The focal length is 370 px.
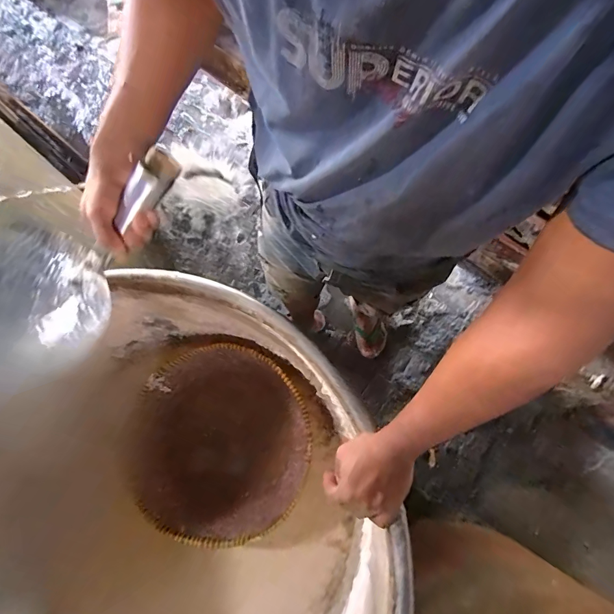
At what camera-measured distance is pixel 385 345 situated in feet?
4.38

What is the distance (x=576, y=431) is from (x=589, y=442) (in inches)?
1.75

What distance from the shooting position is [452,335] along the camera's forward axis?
1314 mm

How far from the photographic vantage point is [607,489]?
1.19 meters

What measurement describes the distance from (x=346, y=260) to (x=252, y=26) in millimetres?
296

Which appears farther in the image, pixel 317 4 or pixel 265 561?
pixel 265 561

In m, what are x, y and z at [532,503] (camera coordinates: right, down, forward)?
(0.772, 0.672, 1.256)

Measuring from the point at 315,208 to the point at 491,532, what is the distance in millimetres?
1357

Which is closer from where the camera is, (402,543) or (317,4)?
(317,4)

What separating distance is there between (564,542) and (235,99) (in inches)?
80.78

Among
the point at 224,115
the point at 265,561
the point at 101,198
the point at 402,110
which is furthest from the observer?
the point at 224,115

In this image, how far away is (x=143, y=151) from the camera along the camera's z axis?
1.504 ft

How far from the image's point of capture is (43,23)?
1.79 metres

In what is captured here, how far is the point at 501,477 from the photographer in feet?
4.26

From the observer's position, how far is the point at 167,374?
0.89m

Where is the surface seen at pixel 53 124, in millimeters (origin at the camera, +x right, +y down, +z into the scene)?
(-1096, -787, 1586)

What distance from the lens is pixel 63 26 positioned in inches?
70.17

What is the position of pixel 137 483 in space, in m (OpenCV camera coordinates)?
(-0.390, 0.407, 0.844)

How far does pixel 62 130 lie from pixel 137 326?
134.2 centimetres

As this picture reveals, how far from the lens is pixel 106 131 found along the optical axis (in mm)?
435

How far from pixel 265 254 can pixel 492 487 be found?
1.19 m

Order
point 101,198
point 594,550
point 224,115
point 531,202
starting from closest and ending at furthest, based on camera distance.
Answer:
1. point 531,202
2. point 101,198
3. point 594,550
4. point 224,115

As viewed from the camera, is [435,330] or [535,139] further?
[435,330]
